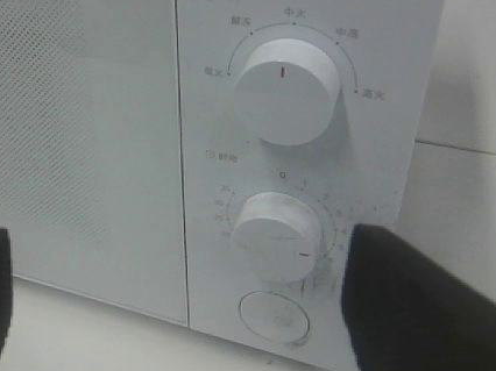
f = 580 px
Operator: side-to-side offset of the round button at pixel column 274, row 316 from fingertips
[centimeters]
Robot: right by 5.2 cm
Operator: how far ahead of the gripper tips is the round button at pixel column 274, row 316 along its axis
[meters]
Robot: approx. 0.140 m
